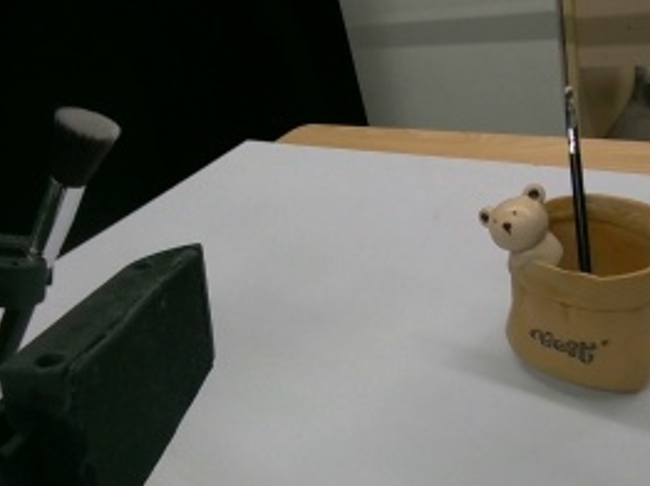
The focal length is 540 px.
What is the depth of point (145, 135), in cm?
139.9
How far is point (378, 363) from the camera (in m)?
0.324
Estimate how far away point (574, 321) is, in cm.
24.8
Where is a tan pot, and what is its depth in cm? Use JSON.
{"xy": [586, 326], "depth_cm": 24.6}
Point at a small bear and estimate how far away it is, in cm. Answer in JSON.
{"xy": [514, 221], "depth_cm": 24.1}
